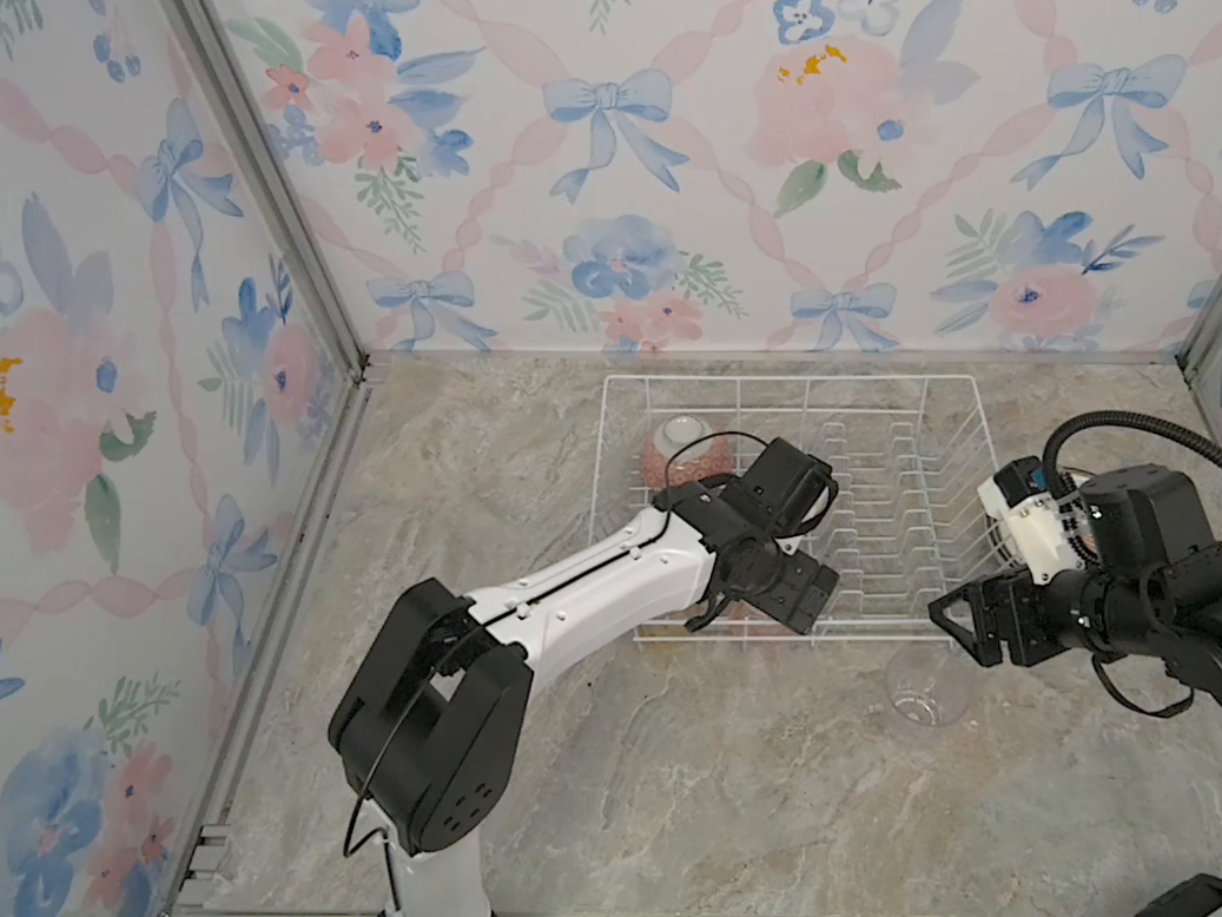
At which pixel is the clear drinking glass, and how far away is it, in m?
(933, 687), 0.894 m
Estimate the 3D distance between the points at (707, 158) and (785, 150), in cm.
9.2
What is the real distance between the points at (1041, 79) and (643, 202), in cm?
46.9
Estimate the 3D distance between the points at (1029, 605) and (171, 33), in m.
0.961
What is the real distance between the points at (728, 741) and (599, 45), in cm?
73.6
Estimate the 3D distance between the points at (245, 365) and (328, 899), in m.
0.579
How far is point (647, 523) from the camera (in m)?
0.613
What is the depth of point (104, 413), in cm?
76.4
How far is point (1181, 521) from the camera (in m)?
0.548
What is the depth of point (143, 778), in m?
0.820
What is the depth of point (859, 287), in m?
1.185
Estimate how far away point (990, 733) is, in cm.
89.8
